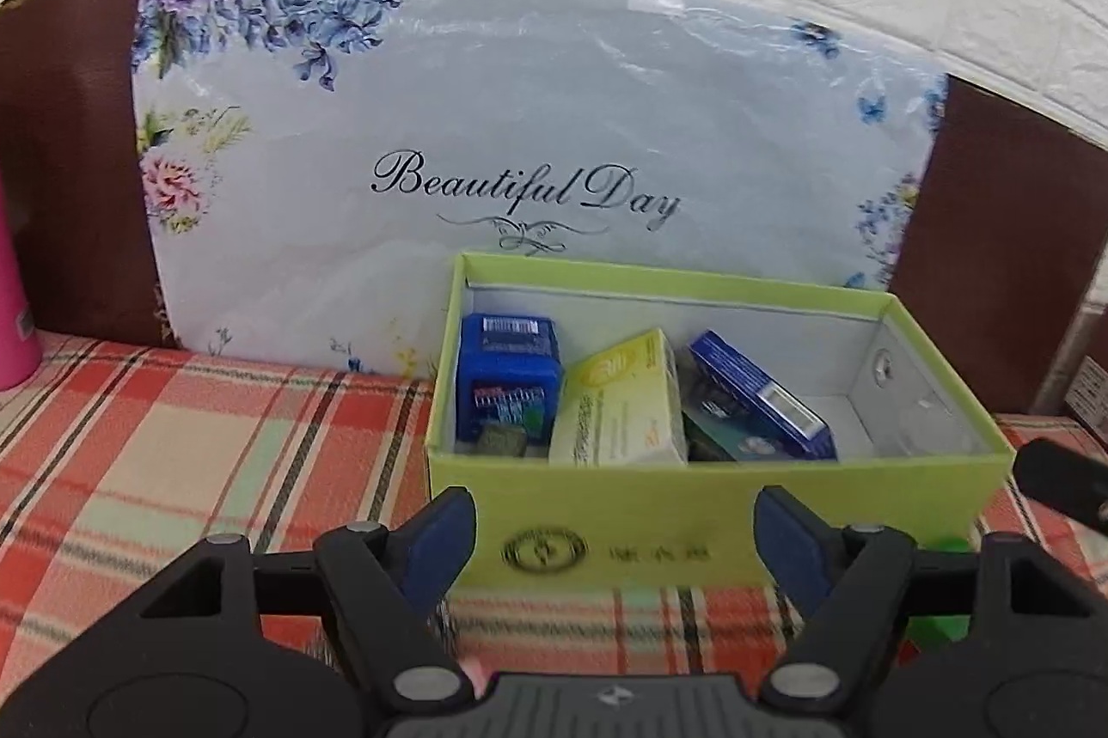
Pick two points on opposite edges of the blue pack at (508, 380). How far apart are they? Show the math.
Actual size ≈ 6.3 cm
Opposite edges: (507, 424), (510, 315)
Size in the image = √((510 − 507)² + (424 − 315)²) = 109 px
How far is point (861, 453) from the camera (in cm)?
39.7
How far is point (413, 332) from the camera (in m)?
0.390
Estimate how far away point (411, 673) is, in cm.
6.1
